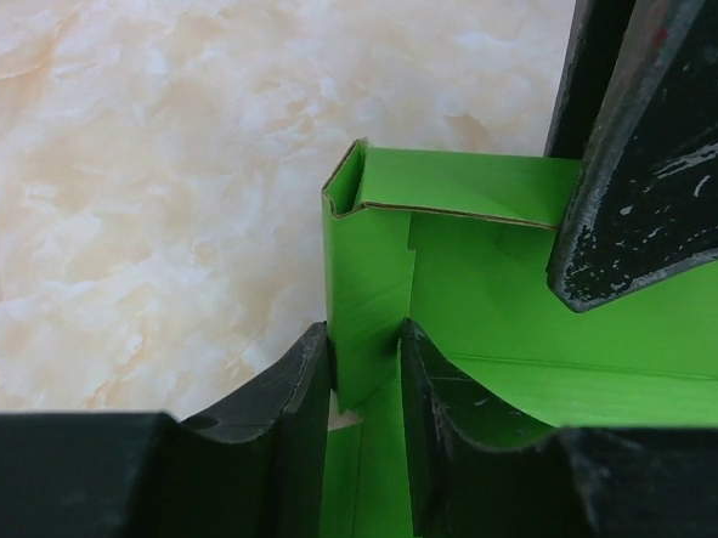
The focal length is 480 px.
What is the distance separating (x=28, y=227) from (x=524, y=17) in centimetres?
23.9

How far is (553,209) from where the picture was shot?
0.335 ft

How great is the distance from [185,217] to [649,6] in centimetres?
16.6

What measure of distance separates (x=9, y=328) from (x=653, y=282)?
20.6 centimetres

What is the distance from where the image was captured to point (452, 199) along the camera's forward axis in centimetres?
10.4

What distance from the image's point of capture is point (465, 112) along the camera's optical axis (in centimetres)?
20.6

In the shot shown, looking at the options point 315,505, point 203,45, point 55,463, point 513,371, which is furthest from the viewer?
point 203,45

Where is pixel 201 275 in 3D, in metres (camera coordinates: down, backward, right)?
(0.002, -0.180, -0.060)

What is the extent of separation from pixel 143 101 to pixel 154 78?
0.53 inches

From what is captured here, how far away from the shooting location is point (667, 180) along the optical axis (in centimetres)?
8.4

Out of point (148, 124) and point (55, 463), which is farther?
point (148, 124)

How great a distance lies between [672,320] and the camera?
5.56 inches

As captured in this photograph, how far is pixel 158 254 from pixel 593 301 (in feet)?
0.500

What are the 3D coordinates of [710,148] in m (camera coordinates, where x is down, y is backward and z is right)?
(-0.020, -0.079, 0.059)

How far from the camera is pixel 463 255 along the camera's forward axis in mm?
131

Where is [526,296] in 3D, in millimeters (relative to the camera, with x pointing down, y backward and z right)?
(8, -142, 50)

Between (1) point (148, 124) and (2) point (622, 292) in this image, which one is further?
(1) point (148, 124)

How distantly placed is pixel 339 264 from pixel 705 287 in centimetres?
10.5

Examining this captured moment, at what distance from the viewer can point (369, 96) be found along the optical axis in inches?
8.28

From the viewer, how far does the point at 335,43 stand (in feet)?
0.733

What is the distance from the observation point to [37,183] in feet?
0.649

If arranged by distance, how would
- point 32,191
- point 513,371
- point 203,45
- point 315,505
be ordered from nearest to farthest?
1. point 315,505
2. point 513,371
3. point 32,191
4. point 203,45
